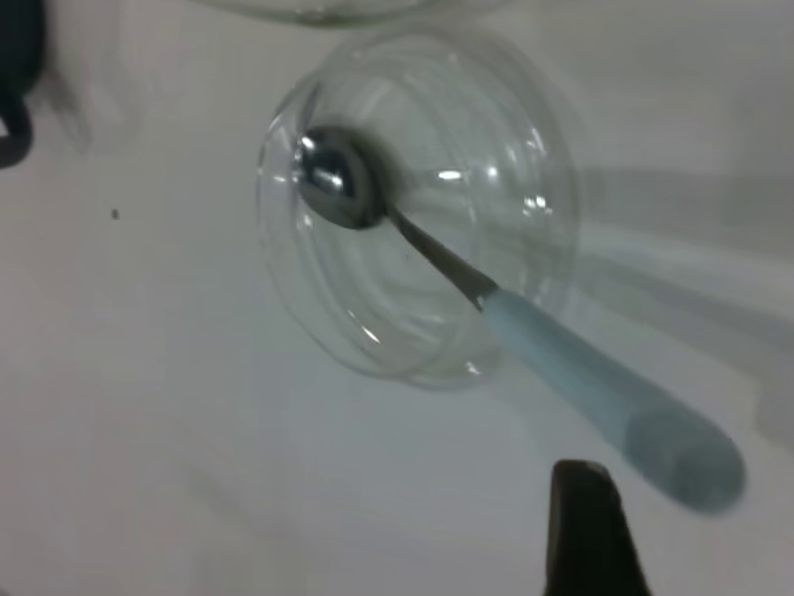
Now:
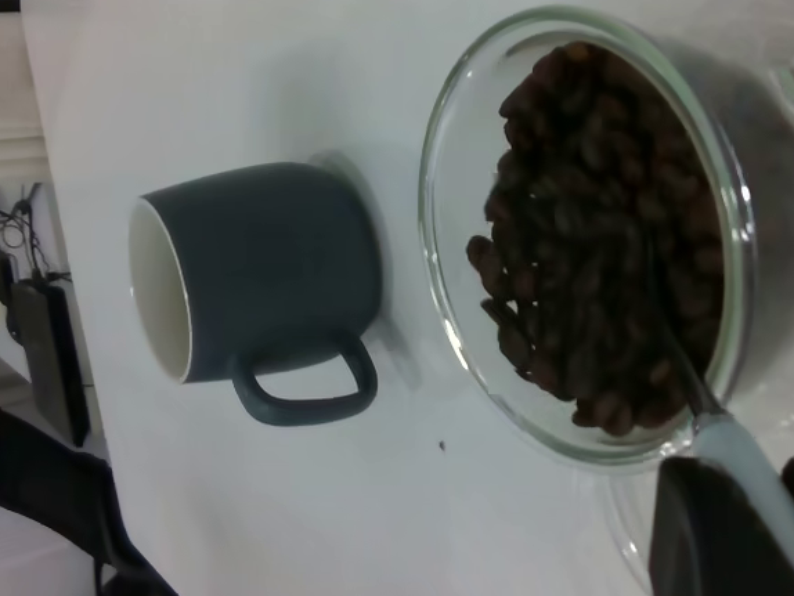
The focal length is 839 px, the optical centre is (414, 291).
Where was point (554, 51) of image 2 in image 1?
out of view
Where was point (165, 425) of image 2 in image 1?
out of view
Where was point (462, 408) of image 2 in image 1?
[135, 161]
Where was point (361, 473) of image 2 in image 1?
[33, 275]
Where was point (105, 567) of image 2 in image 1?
out of view
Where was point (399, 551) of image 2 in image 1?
[74, 356]
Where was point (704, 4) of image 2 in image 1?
out of view
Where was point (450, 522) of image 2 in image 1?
[126, 303]
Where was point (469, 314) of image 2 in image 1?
out of view
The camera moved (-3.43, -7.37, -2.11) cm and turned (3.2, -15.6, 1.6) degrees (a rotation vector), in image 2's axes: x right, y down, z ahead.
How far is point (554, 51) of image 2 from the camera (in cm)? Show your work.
In image 1: out of view, so can't triangulate
Estimated depth: about 15.9 cm
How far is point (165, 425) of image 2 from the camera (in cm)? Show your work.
In image 1: out of view, so can't triangulate
Estimated depth: about 71.5 cm
